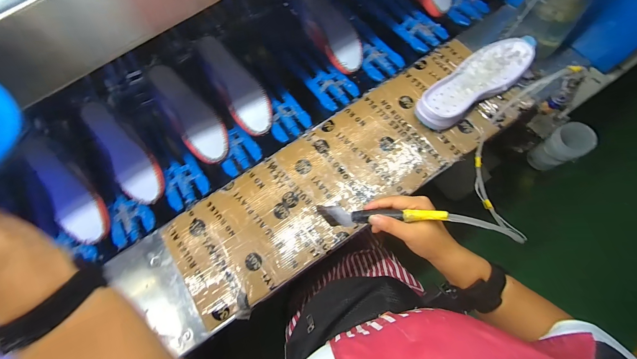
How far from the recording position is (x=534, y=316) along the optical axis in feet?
1.07

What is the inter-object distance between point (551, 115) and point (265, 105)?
0.69 metres

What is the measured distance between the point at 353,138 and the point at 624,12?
595mm

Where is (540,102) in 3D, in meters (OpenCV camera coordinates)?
(0.488, -0.168, 0.606)

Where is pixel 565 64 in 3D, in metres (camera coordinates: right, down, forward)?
(0.581, -0.270, 0.648)

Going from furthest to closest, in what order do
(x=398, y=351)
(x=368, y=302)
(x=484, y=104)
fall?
(x=484, y=104) → (x=368, y=302) → (x=398, y=351)

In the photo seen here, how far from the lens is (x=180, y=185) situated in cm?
63.5

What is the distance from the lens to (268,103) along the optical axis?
65.3 centimetres

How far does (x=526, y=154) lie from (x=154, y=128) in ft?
3.21

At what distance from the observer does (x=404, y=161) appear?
0.57 metres

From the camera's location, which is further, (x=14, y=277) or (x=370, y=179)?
(x=370, y=179)

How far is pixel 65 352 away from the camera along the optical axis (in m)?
0.21

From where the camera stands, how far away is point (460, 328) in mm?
269

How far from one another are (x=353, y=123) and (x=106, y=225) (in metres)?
0.59

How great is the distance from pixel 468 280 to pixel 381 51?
593mm

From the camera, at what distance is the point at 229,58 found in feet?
2.12

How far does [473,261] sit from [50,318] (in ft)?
1.36

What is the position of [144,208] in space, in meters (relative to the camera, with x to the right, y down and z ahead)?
(-0.401, 0.066, 0.634)

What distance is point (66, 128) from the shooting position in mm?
647

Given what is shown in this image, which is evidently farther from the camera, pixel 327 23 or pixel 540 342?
pixel 327 23

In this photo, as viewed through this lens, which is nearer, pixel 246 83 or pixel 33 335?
pixel 33 335

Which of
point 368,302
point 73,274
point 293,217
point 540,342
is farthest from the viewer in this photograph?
point 293,217

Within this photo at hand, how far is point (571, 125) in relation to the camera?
2.199ft
